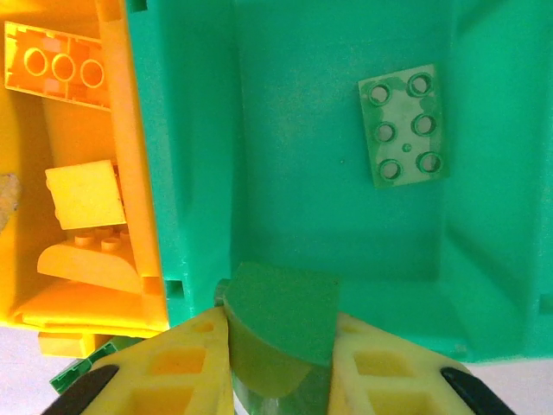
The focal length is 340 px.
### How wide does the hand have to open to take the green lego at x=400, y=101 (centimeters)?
3 centimetres

